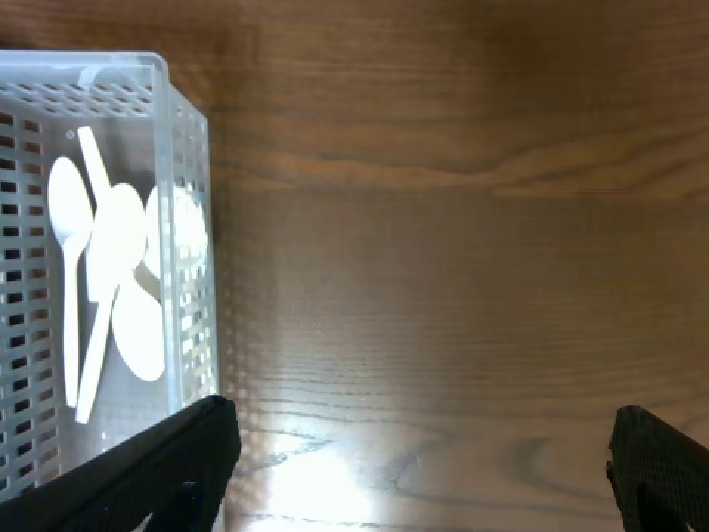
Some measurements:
How far does the white handle near (102, 322) sit from the gripper fingertips, in meters? Answer: 0.311m
Horizontally speaking, is the white spoon near (118, 237) right of the tool tip? Yes or no? Answer: no
How far does the TCP still need to travel forward to reach the level of the white spoon near (118, 237), in meters? Answer: 0.219m
